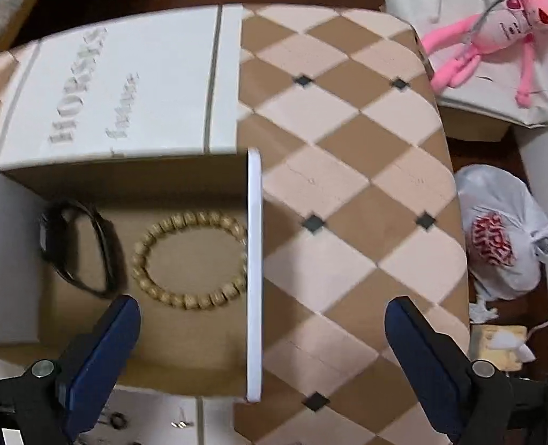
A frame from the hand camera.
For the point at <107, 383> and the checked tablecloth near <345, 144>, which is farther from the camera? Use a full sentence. Depth comparison of the point at <107, 383> and the checked tablecloth near <345, 144>: the farther is the checked tablecloth near <345, 144>.
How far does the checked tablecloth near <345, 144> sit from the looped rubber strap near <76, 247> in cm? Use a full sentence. As the crow flies, the looped rubber strap near <76, 247> to the checked tablecloth near <345, 144> is 21.8 cm.
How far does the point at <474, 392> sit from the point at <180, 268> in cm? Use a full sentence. The Euclidean distance from the point at <180, 268> to the point at <474, 392> measures 18.9 cm.
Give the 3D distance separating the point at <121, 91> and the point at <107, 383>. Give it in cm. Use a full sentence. The vector from the point at <121, 91> to the point at <107, 383> has a length of 25.5 cm.
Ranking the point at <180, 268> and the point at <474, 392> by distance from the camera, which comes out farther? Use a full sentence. As for the point at <180, 268> and the point at <474, 392>, the farther away is the point at <180, 268>.
